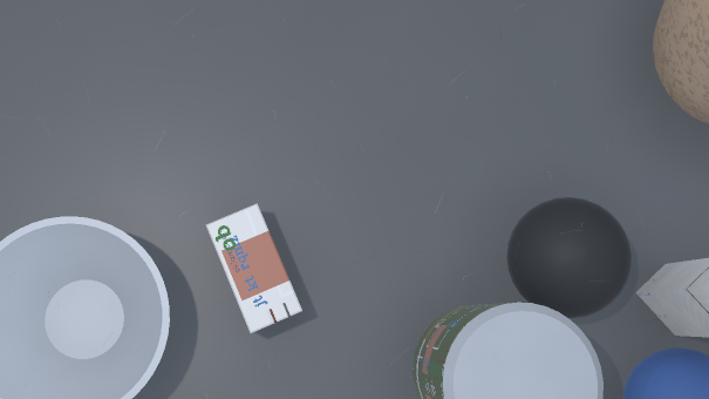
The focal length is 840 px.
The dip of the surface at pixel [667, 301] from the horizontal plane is 90°.
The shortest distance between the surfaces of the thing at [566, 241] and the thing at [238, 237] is 117 mm.
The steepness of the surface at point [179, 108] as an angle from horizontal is 0°.
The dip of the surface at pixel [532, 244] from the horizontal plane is 52°.
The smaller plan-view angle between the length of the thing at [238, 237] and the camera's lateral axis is 66°.
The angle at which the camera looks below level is 81°.
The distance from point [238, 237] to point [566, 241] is 174 mm.
